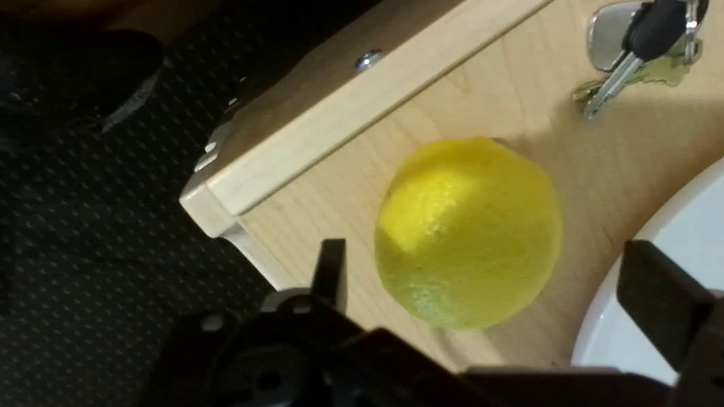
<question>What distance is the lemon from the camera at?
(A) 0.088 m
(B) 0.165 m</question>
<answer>B</answer>
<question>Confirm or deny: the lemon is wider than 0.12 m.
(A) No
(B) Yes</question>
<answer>A</answer>
